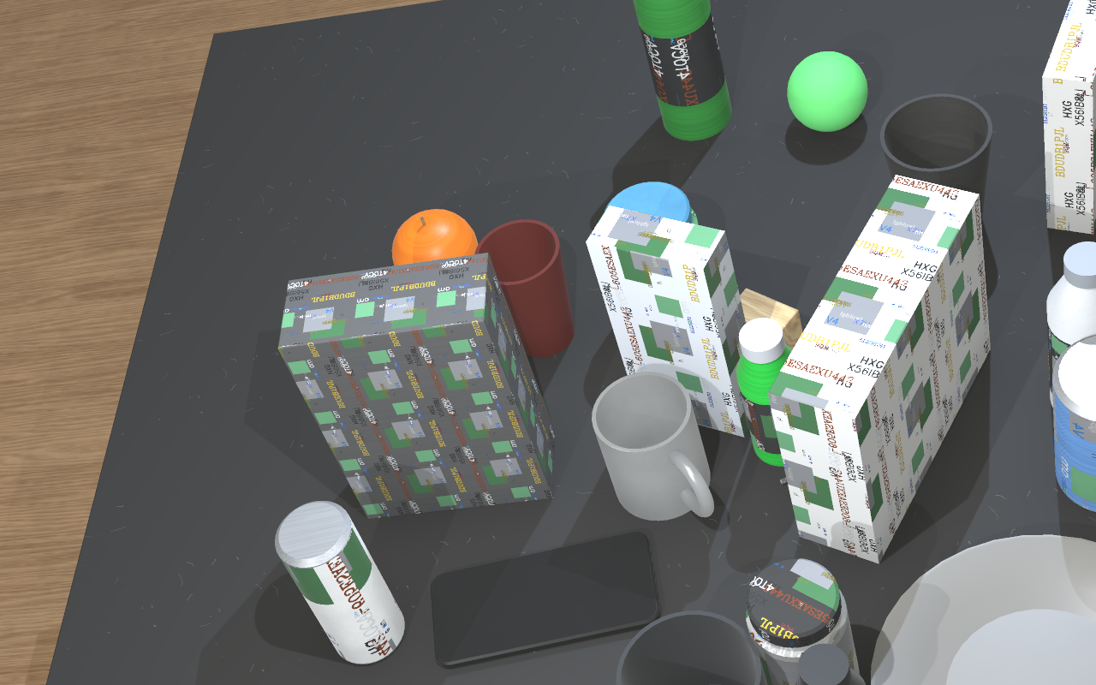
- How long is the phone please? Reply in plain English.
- End to end, the phone spans about 0.16 m.
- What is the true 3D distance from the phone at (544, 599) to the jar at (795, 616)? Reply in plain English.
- Between the phone at (544, 599) and the jar at (795, 616), the distance is 0.23 m.
